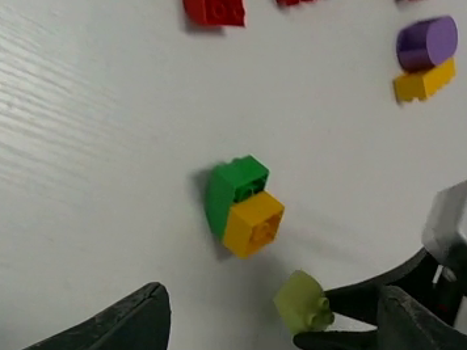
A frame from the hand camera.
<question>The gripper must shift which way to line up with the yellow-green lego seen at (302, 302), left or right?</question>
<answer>Right</answer>
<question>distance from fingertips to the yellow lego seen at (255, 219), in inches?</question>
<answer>6.6 inches</answer>
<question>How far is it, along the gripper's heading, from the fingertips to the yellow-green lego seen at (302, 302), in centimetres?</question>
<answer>11.6 centimetres</answer>
